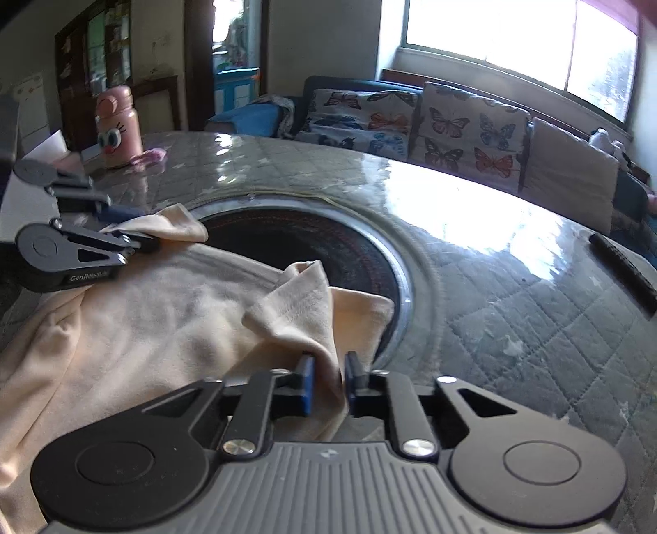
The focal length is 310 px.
- the point at (529, 354) distance to camera: 193 millimetres
- closer to camera (the point at (561, 401) vs the point at (502, 180)): The point at (561, 401)
- Distance (the point at (502, 180), the point at (385, 41)): 1164 millimetres
- camera range to the point at (385, 41): 1467 millimetres
- the point at (282, 183) depth value: 373 millimetres
